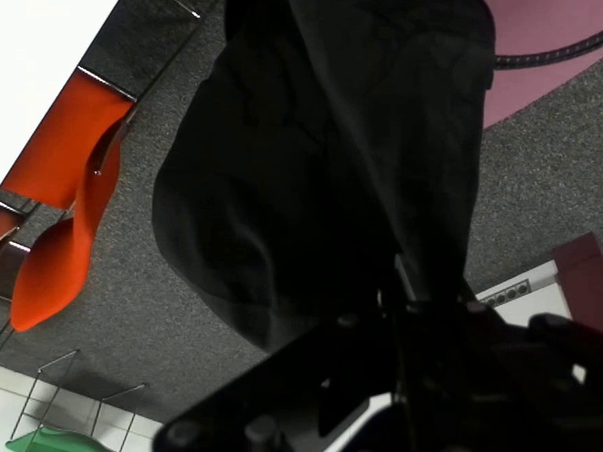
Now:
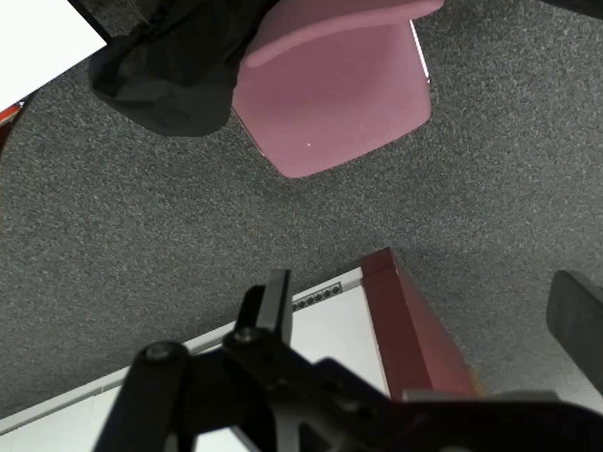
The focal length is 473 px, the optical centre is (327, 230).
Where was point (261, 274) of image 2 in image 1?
hidden
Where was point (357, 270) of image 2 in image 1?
[549, 264]
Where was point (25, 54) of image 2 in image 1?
[60, 2]
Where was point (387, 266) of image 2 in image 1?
[590, 256]
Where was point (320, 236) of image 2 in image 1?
[496, 224]
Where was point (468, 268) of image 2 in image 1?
out of view
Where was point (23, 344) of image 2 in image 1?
[210, 348]
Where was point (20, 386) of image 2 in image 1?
[214, 387]
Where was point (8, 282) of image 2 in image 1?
[188, 291]
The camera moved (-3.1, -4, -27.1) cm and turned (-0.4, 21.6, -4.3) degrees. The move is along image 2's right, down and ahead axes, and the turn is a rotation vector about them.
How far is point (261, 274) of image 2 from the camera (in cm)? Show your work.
Same point in image 1: hidden, so can't triangulate
Estimated depth ≈ 228.4 cm
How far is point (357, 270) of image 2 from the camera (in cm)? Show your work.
Same point in image 1: (549, 264)
Lens distortion: small
Without the rotation = (549, 264) rotated by (0.4, -21.6, 4.3) degrees = (354, 266)
Parallax in y = 266 - 270 = -4 px, too small to triangulate
Estimated depth ≈ 232.1 cm
